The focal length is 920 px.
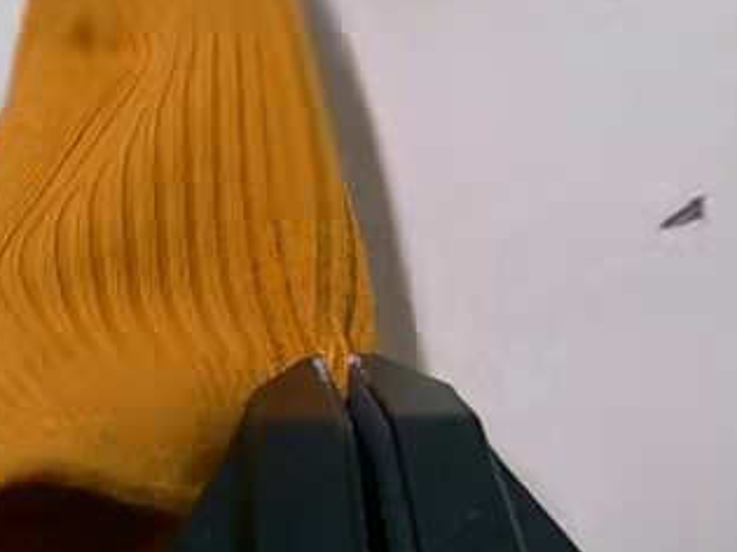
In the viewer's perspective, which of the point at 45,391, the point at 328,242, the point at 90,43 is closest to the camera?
the point at 45,391

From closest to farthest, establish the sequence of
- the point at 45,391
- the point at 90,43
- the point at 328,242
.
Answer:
the point at 45,391 < the point at 328,242 < the point at 90,43

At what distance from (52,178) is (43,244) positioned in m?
0.015

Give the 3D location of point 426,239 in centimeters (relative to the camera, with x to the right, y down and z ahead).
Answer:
(0.7, -0.5, 12.3)

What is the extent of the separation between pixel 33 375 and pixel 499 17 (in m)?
0.090

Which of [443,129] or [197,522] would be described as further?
[443,129]

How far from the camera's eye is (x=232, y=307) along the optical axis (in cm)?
10.9

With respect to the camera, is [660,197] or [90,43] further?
[90,43]

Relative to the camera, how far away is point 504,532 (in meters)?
0.067

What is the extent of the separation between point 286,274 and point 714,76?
0.068 metres

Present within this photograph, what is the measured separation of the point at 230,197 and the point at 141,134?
16 mm

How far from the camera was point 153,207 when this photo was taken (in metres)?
0.115

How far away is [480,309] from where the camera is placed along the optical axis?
118mm

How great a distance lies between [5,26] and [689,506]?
147 mm

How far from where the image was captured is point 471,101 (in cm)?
13.6

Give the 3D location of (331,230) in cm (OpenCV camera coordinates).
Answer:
(-0.5, -0.6, 11.8)

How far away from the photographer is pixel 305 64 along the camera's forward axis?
135mm

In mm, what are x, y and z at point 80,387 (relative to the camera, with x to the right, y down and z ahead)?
(-31, 12, 96)

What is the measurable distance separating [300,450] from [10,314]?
5.0 cm

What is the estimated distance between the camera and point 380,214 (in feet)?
0.416

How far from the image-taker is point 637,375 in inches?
4.38

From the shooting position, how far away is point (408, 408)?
0.078 m

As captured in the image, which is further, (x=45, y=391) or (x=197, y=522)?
(x=45, y=391)
